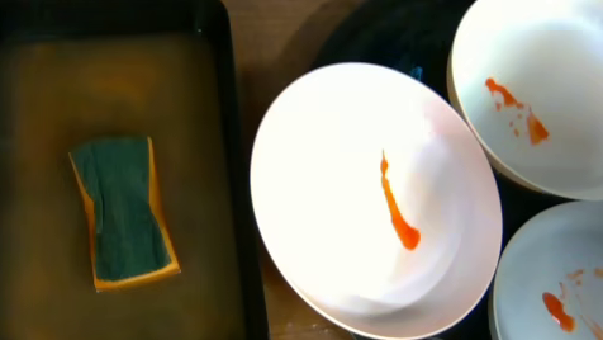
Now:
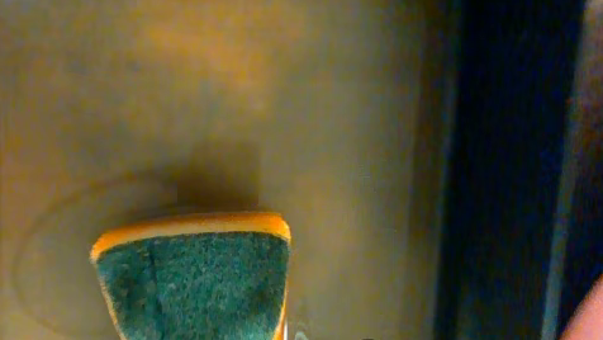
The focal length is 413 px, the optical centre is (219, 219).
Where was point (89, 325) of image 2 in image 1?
[74, 209]
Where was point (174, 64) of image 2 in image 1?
[111, 93]
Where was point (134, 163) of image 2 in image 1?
[95, 134]
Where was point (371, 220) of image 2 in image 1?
[206, 149]
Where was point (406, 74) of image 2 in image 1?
[212, 89]
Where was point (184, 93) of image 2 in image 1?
[116, 104]
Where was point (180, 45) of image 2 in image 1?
[113, 86]
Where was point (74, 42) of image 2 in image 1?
[66, 88]
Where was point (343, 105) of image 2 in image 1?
[186, 103]
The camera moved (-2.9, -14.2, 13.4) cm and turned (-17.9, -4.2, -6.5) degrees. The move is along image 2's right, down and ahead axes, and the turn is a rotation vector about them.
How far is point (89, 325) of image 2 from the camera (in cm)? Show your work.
Match in image 1: (74, 209)
Lens distortion: small
Corrected for the turn = (74, 209) rotated by (17.9, 4.2, 6.5) degrees = (109, 61)
Disparity in y = 61 - 325 = -264 px
Pixels from centre = 61 - 219 = -158 px
Depth = (focal length · move down - pixels from centre · move ahead) / disparity = (413 · (-14.2) - (-158) · 13.4) / (-264) = (-5864.6 - (-2117.2)) / (-264) = -3747.4 / (-264) = 14.2 cm
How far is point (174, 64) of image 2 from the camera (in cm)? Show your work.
Match in image 1: (111, 93)
Lens distortion: small
Corrected for the turn = (111, 93) rotated by (17.9, 4.2, 6.5) degrees = (153, -77)
Disparity in y = -77 - 64 = -141 px
Pixels from centre = -77 - 219 = -296 px
Depth = (focal length · move down - pixels from centre · move ahead) / disparity = (413 · (-14.2) - (-296) · 13.4) / (-141) = (-5864.6 - (-3966.4)) / (-141) = -1898.2 / (-141) = 13.5 cm
